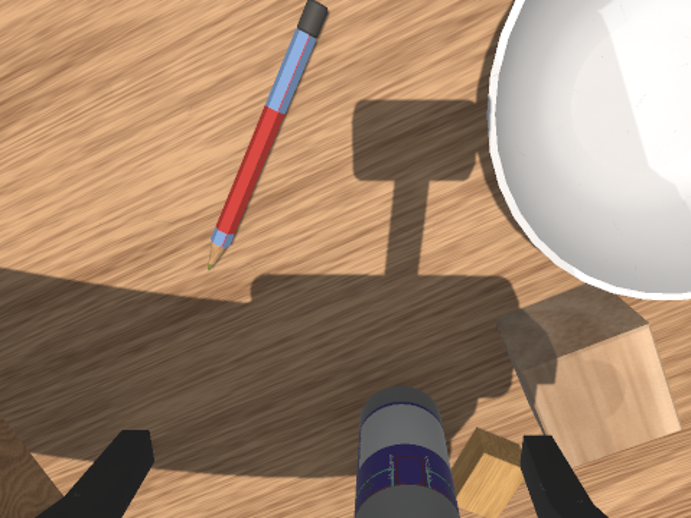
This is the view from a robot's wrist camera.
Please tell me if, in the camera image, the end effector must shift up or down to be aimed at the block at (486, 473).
Down, in the image.
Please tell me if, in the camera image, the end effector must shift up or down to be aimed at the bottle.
Down, in the image.
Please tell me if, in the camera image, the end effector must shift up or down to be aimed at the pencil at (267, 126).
Up, in the image.
